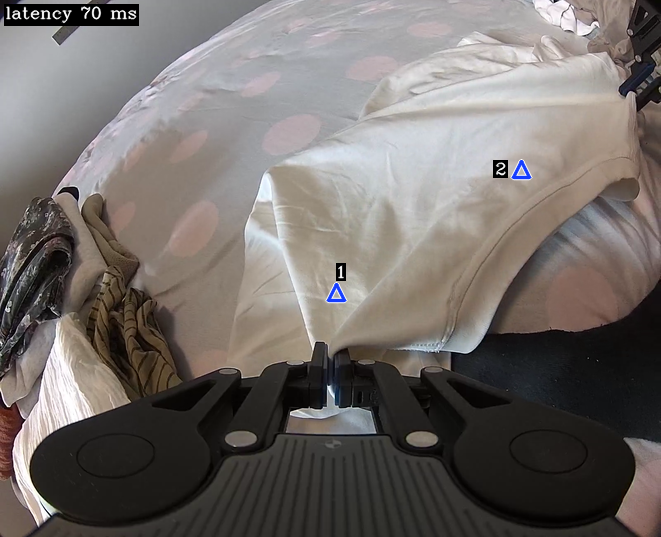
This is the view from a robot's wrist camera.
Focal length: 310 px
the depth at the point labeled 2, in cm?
about 17.2 cm

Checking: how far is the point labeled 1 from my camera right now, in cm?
about 18.3 cm

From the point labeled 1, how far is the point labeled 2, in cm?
about 15.2 cm

